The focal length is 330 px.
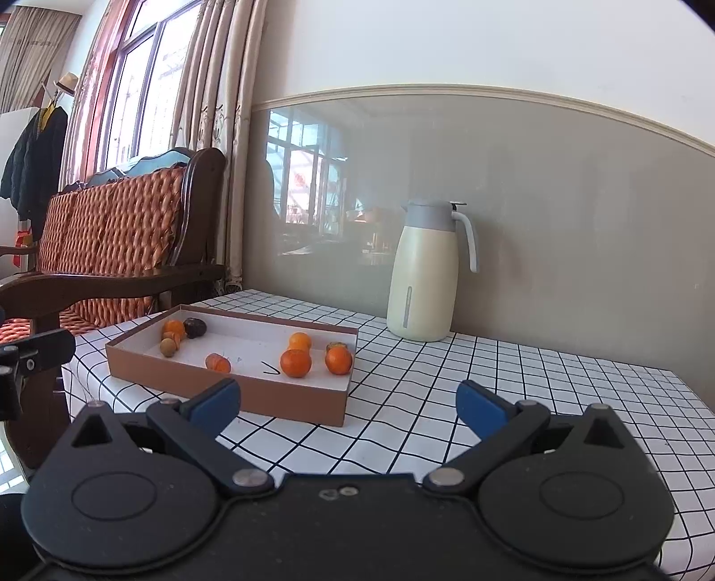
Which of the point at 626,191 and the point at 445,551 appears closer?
the point at 445,551

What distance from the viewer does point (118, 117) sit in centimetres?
153.5

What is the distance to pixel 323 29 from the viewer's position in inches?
29.27

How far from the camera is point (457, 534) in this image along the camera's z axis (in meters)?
0.042

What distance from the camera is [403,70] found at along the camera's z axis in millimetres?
684

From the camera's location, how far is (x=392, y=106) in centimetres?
70.2

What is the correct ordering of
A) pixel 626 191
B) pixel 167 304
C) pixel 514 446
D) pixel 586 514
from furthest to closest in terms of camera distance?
1. pixel 167 304
2. pixel 626 191
3. pixel 514 446
4. pixel 586 514

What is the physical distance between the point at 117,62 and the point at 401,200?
2.232 meters

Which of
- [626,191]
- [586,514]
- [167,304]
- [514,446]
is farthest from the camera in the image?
[167,304]

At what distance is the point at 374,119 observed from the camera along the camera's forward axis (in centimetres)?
72.9

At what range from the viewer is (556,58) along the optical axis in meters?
0.513

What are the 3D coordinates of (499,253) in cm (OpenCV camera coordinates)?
(32.6, -10.9, 66.7)

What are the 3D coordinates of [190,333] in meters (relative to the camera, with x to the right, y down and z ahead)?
(-0.271, 0.050, 0.525)

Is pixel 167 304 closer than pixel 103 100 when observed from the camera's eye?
Yes

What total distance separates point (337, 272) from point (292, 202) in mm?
229

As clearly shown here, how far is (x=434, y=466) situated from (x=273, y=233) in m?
0.767

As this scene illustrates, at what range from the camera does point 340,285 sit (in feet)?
2.765

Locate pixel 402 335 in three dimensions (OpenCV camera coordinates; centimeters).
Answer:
(10.5, 6.1, 64.2)

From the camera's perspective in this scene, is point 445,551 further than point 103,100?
No

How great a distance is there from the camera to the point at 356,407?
0.394 meters

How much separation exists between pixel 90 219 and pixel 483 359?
1.467 m

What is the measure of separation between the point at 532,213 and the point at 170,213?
903 millimetres

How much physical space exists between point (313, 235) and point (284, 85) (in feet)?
1.578
